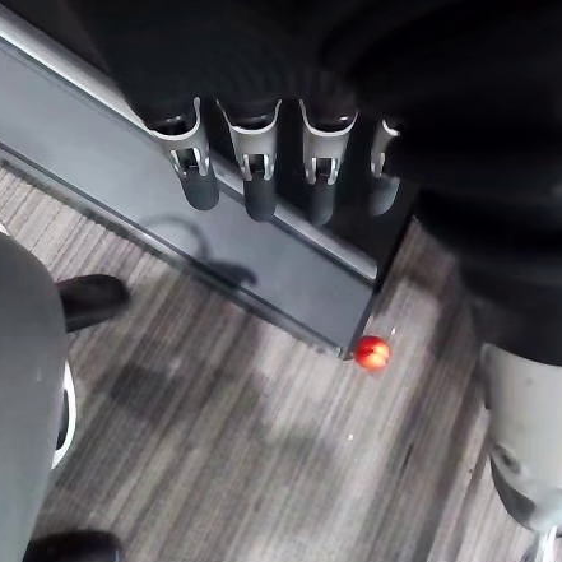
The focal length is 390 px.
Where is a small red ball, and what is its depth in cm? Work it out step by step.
Pixel: (371, 352)
Edges: (365, 368), (380, 338)
Span in pixels = √((380 − 365)² + (368 − 338)²) = 34 px
Real span ≈ 6.0 cm
Depth = focal length × real span / span in pixels = 390 × 6.0 / 34 = 68.8 cm
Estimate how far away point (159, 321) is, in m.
0.592
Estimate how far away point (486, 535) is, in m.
0.828
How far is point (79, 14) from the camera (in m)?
0.067
